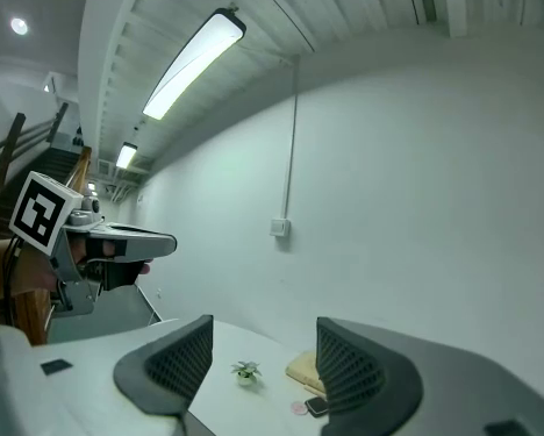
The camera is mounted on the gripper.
I'd like the distance from the camera to point column 163, row 181. Round it. Write numbers in words.
two hundred twenty-eight centimetres
Is point column 287, row 135 further back in the scene than point column 129, row 177? Reply YES or NO.
NO
please estimate depth for point column 346, row 188
Round it. Write numbers in words.
seventy-three centimetres
Distance, point column 319, row 165 to point column 129, row 177? Round it. Write numbers in words.
four hundred fifty-one centimetres
